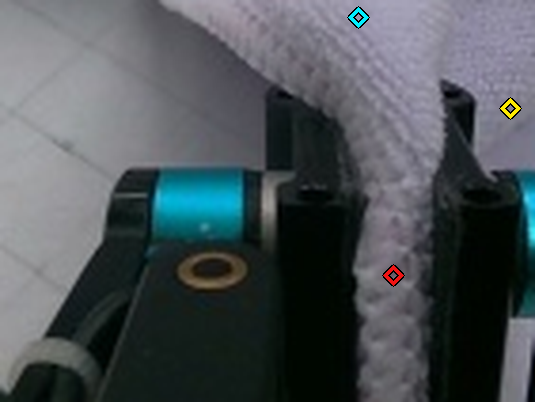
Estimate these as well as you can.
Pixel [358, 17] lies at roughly 97 millimetres from the camera.
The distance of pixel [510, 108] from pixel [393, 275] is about 49 millimetres.
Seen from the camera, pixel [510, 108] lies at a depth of 122 millimetres.
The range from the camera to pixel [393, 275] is 84 millimetres.
